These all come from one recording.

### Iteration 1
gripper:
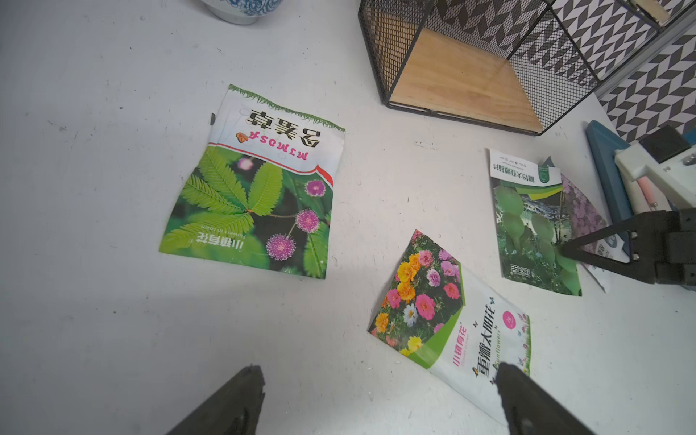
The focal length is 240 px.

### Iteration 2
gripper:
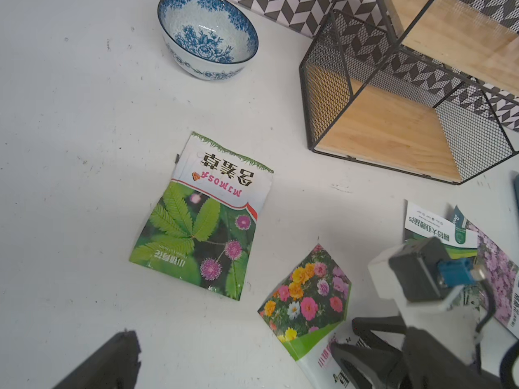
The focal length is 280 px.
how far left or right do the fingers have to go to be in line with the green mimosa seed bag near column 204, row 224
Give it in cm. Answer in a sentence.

To line the gripper up with the green mimosa seed bag near column 204, row 224, it needs to move 4.7 centimeters to the left.

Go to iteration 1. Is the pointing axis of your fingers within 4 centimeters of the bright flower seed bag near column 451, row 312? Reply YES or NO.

NO

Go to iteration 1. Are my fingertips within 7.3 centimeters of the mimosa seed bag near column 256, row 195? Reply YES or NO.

NO

